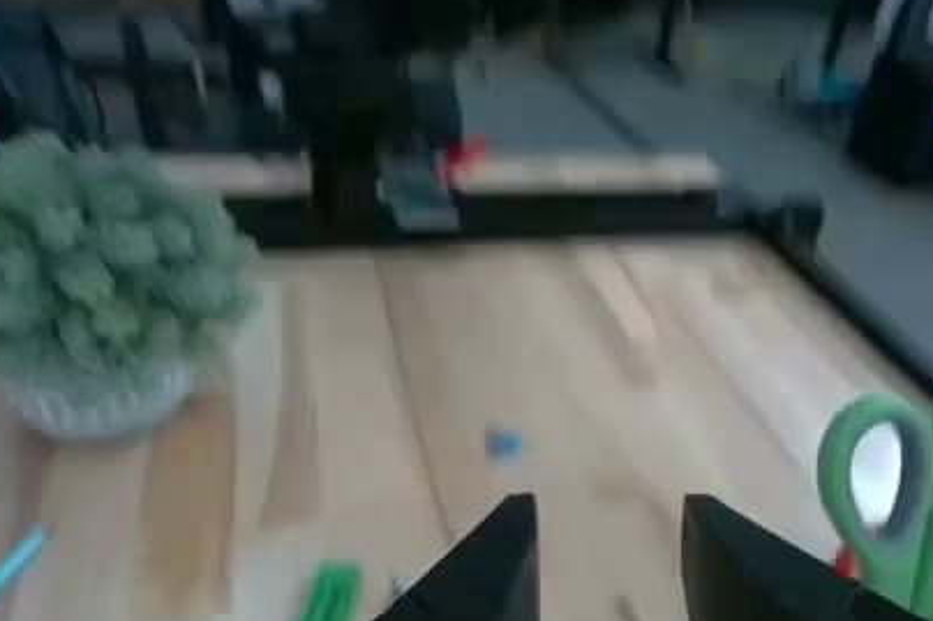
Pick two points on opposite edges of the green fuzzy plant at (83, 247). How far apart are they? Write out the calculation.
Physical size ≈ 10.5 cm
Opposite edges: (56, 375), (104, 154)
Size in the image = √((104 − 56)² + (375 − 154)²) = 226 px
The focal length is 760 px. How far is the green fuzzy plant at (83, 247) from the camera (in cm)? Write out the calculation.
Depth = focal length × physical size ÷ size in the image = 760 × 10.5 ÷ 226 = 35.3 cm
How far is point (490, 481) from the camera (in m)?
0.410
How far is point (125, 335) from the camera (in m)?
0.332
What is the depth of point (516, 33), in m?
0.312
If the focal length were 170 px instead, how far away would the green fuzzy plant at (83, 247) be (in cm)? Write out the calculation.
Depth = focal length × physical size ÷ size in the image = 170 × 10.5 ÷ 226 = 7.9 cm
